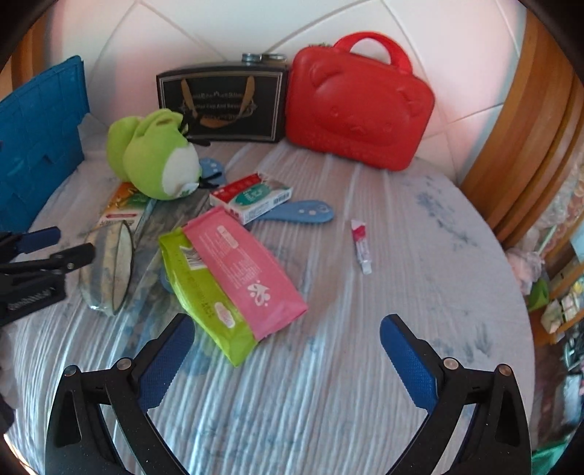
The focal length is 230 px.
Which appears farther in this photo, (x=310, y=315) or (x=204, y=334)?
(x=310, y=315)

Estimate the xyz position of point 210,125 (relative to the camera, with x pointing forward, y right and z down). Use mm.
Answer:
(404, -165, -261)

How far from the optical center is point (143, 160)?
23.0cm

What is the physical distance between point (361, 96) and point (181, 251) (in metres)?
0.38

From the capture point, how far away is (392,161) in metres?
0.41

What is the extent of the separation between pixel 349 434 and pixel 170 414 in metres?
0.18

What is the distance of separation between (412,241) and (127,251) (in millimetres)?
415

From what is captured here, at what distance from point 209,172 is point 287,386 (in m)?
0.33

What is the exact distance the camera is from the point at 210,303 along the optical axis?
201mm

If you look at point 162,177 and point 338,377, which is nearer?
point 338,377

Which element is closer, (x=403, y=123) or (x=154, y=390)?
(x=154, y=390)

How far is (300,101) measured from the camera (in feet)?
1.17

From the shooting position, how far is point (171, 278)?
214 millimetres

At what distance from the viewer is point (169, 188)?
0.26 metres

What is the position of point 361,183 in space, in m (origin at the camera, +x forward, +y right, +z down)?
(0.404, 0.139, -0.126)

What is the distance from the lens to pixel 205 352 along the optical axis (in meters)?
0.20

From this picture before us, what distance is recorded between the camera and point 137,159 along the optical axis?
0.23 m
